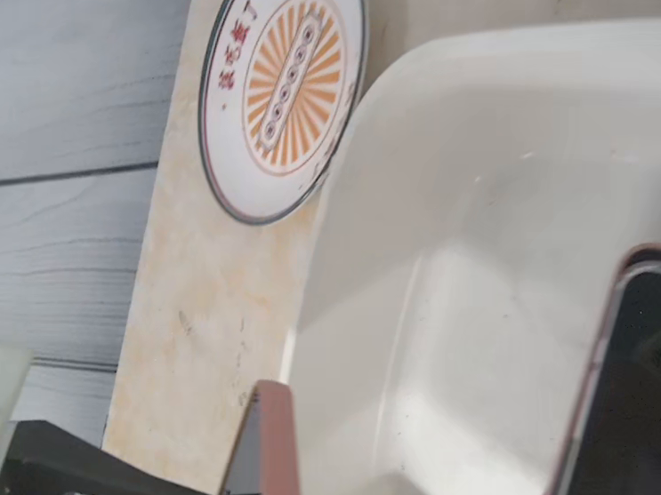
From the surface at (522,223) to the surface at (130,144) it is 463 millimetres.
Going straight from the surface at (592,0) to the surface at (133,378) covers 532 millimetres.
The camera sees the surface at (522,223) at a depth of 297 millimetres.
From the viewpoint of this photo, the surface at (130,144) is 640 millimetres away.
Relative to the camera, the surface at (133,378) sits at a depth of 631 millimetres.
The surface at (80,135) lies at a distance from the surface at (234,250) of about 224 millimetres.
